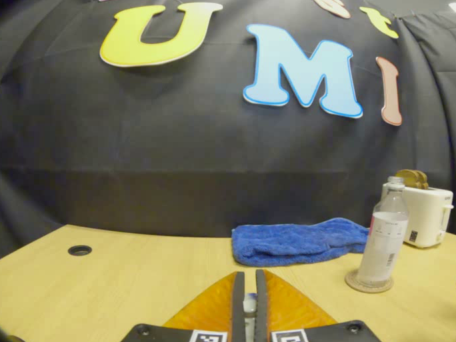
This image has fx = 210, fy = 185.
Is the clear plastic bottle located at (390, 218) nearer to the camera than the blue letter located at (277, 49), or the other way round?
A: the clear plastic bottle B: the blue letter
A
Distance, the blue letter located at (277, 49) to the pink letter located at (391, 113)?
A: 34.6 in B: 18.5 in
B
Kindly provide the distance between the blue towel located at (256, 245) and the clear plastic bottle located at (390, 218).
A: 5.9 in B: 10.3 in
B
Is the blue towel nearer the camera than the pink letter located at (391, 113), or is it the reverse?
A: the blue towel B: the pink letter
A
